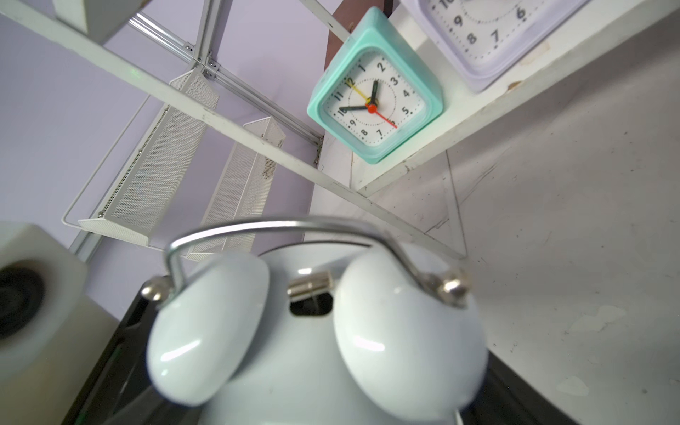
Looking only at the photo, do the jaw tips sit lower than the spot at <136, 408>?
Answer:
No.
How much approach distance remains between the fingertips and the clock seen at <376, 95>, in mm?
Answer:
The clock seen at <376, 95>: 91 millimetres.
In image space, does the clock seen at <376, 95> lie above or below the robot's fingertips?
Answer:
In the picture, the clock seen at <376, 95> is above the robot's fingertips.
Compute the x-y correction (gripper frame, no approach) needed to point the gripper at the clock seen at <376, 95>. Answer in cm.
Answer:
Shift 2 centimetres right and 8 centimetres up.
